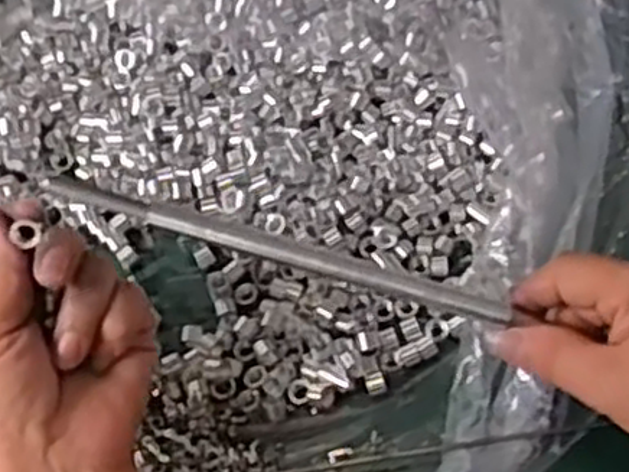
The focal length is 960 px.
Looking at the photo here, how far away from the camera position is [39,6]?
58.4cm

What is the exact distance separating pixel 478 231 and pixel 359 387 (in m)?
0.10

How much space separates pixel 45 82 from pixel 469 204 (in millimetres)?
258

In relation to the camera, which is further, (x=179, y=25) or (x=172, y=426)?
(x=179, y=25)

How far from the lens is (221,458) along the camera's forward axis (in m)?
0.46

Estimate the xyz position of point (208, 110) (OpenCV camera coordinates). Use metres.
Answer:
(-0.060, -0.071, 0.547)

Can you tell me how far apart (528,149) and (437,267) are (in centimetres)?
8.1

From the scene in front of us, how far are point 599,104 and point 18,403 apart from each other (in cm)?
31.0

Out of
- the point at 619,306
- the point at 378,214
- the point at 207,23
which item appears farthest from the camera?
the point at 207,23

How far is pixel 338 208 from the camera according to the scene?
511 mm

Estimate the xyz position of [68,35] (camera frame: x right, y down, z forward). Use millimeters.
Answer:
(-146, -120, 579)

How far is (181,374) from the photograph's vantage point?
0.48 meters

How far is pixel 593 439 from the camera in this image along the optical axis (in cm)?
44.5

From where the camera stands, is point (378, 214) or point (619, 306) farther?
point (378, 214)

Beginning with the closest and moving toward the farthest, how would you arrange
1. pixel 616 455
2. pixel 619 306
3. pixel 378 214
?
pixel 619 306 → pixel 616 455 → pixel 378 214

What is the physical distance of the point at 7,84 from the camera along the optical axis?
0.57 metres

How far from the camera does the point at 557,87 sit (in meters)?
0.52

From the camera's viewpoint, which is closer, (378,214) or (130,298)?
(130,298)

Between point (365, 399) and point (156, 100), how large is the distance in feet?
0.70

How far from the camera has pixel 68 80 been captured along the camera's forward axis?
0.57 m

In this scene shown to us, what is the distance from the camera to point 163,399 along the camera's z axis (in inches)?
18.73

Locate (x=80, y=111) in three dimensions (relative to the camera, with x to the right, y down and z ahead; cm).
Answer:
(-13.5, -7.2, 56.5)

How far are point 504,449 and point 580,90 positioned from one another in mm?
191
